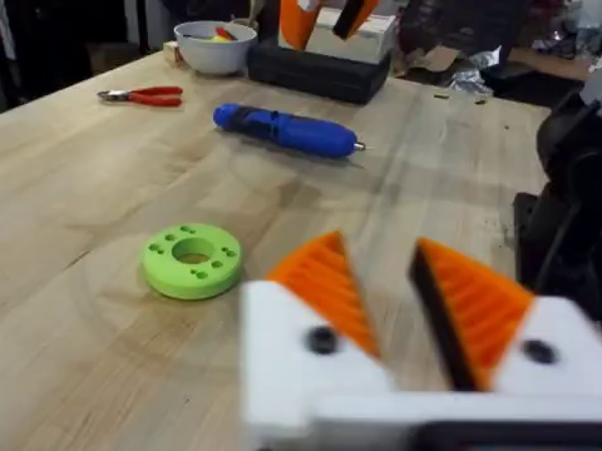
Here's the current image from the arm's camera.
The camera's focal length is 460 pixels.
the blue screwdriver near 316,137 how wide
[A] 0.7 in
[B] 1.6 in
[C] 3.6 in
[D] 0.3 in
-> B
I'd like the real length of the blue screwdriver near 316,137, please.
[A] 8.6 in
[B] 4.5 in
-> A
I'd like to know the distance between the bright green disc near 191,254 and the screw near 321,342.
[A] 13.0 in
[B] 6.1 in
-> A
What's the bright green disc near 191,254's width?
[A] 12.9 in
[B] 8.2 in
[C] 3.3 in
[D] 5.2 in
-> C
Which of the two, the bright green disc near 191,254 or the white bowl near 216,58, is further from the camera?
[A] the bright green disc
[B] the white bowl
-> B
